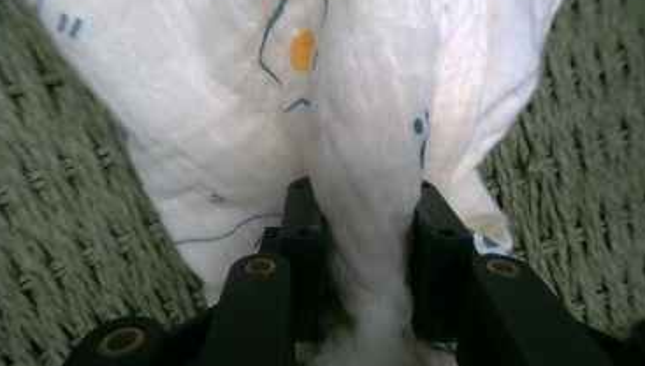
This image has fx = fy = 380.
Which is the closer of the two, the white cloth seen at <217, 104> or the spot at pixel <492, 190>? The white cloth seen at <217, 104>.
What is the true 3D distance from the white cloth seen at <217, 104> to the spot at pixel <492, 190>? Roughly 88mm.
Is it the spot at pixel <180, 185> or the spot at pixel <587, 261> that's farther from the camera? The spot at pixel <587, 261>.
